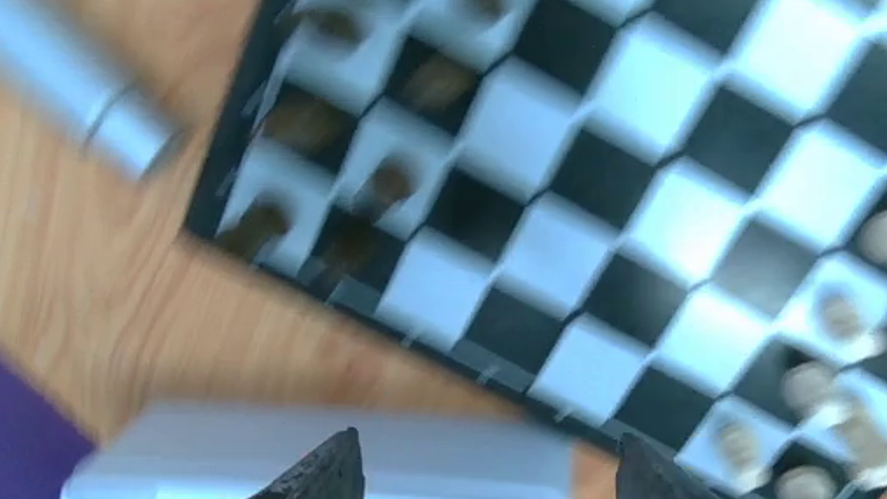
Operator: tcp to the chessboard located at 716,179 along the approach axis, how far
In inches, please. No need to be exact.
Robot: 5
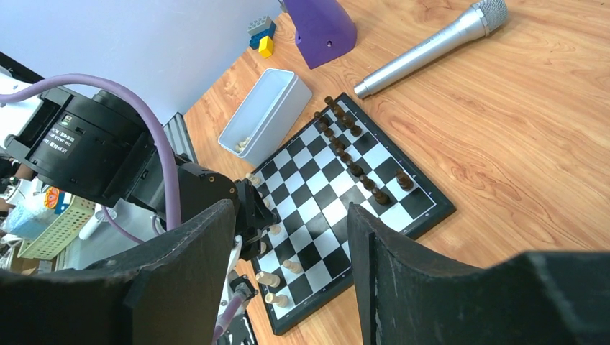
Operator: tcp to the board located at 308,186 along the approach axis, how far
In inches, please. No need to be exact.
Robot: 8
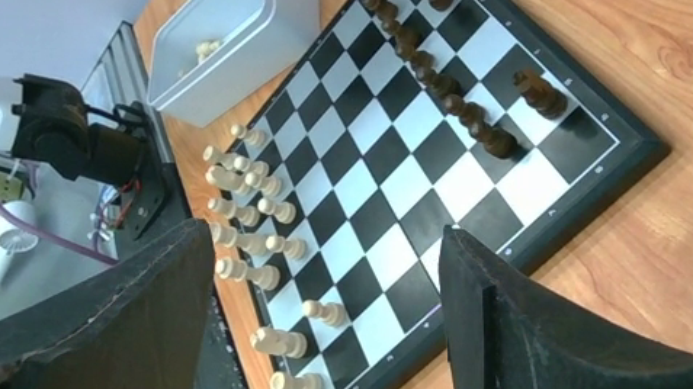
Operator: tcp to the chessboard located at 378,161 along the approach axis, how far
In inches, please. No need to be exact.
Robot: 7
